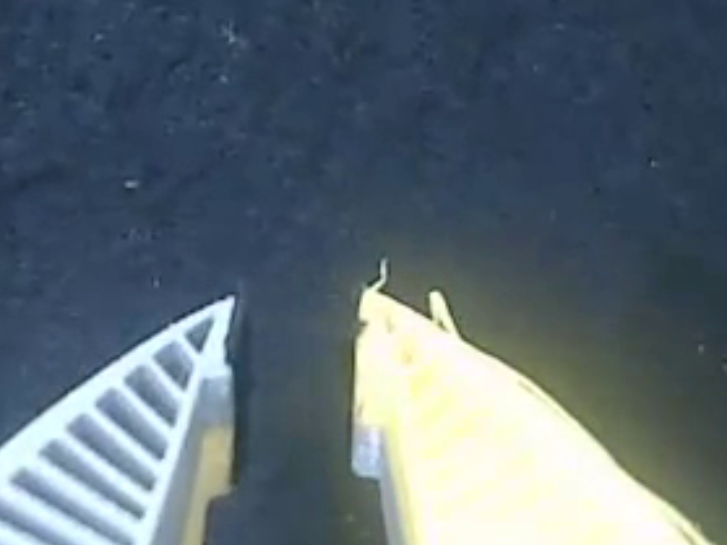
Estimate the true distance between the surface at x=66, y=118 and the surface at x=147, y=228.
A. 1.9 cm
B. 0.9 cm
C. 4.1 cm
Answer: A.
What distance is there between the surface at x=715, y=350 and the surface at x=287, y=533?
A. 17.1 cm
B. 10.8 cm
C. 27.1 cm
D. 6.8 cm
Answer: D.
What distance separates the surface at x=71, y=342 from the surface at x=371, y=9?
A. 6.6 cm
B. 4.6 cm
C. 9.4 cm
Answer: A.
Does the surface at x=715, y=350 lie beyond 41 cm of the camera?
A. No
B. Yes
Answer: A.
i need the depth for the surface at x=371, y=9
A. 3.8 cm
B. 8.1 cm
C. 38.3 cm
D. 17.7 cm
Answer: D.
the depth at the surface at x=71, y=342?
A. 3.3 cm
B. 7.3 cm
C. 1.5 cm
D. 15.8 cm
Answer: D.
